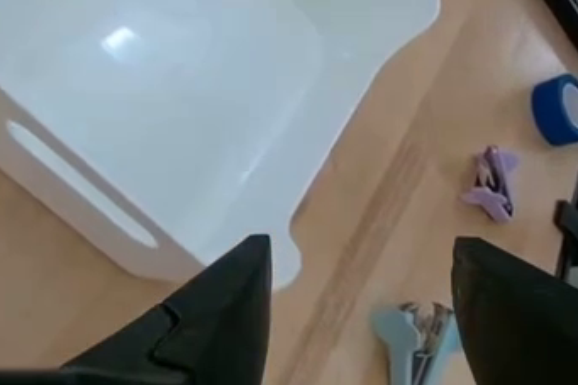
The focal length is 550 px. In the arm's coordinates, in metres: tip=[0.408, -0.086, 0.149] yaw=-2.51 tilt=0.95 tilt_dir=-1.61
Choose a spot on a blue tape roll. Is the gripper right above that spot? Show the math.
Blue tape roll: pixel (561, 99)
Where the gripper would land: (86, 303)
Gap right in the picture: about 0.363 m
Gap up in the picture: about 0.186 m
Picture right, in the arm's axes = (cos(yaw), sin(yaw)) = (cos(-2.51), sin(-2.51)) = (-0.807, -0.590)
Picture up, in the arm's axes = (-sin(yaw), cos(yaw)) = (0.590, -0.807)
Move = gap right * picture right + gap up * picture up = 0.363 * (-0.807, -0.590) + 0.186 * (0.590, -0.807) = (-0.183, -0.364) m
Goal = tip + move = (0.408, -0.086) + (-0.183, -0.364) = (0.225, -0.450) m
Distance to move = sqrt((-0.183)^2 + (-0.364)^2) = 0.407 m
Lined up (within 0.02 m)? 0.407 >= 0.02, so no
